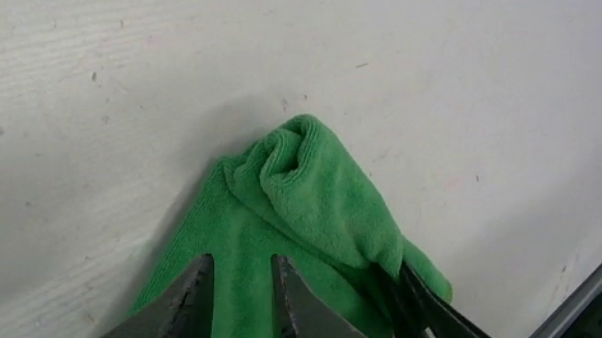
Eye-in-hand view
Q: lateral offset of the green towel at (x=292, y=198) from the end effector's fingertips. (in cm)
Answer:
It comes to 1.9 cm right.
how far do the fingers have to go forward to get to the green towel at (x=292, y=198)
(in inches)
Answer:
Approx. 2.7 in.
